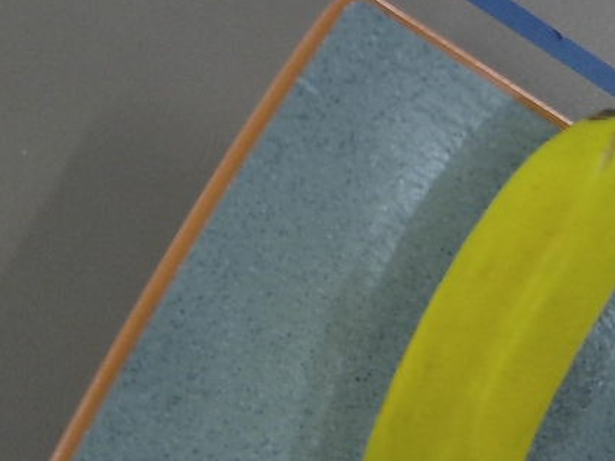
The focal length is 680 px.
**Give the pixel coordinates of the plate. If something is missing from the image, reply "None".**
(254,347)

**Between the point at (295,22) and the point at (418,287), what's the distance?**
Looks like 105 millimeters.

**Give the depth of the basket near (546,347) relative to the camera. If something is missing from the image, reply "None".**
None

